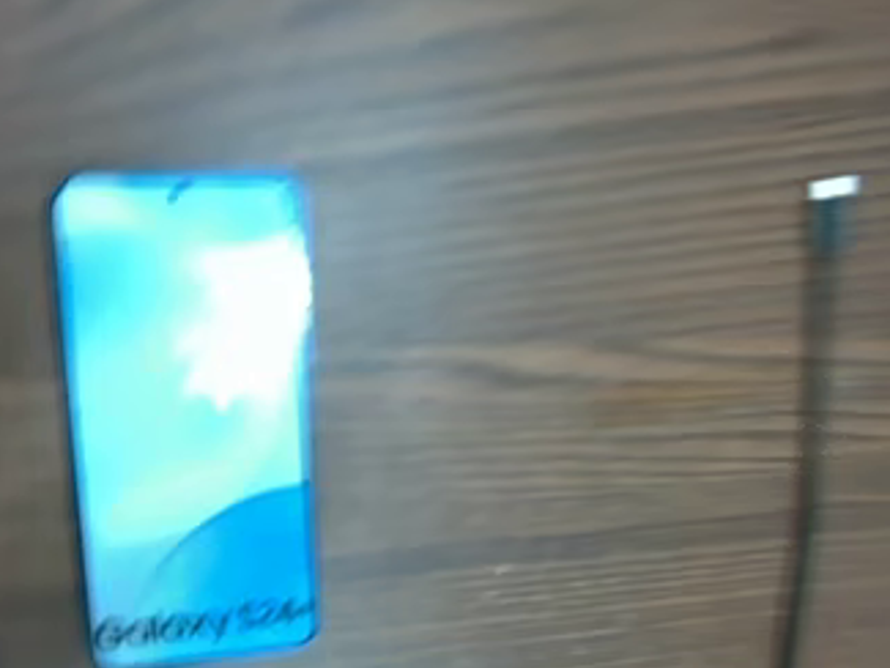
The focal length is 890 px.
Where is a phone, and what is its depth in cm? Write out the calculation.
Location: (179, 245)
Opposite edges: (178, 177), (201, 661)
Apparent span = sqrt((201 - 178)^2 + (661 - 177)^2) = 485 px
Actual span: about 15.8 cm
Depth = focal length * actual span / apparent span = 890 * 15.8 / 485 = 29.0 cm
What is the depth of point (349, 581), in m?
0.320
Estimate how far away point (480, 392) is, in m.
0.327
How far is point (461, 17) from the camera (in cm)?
30.8
